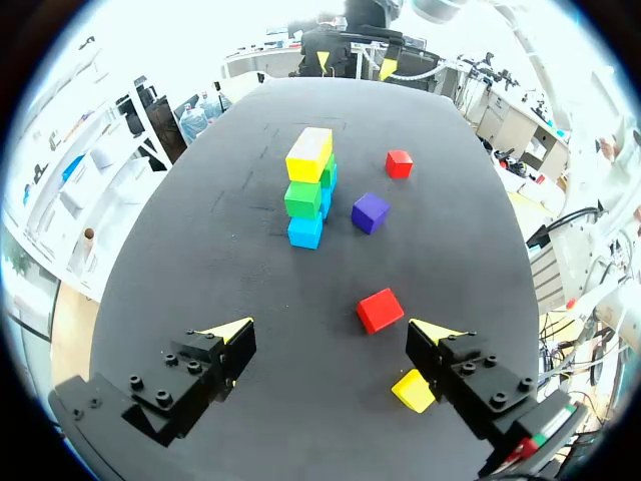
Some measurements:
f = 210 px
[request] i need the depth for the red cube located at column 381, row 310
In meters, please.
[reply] 0.173 meters
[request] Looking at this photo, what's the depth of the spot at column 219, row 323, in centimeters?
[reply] 19.1 centimeters
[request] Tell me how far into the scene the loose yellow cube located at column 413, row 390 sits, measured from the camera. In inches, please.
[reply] 5.3 inches
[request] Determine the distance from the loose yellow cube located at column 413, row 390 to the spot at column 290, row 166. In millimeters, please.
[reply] 231 millimeters
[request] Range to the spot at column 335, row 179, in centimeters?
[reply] 27.3 centimeters
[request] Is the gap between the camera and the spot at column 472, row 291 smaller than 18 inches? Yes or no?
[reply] yes
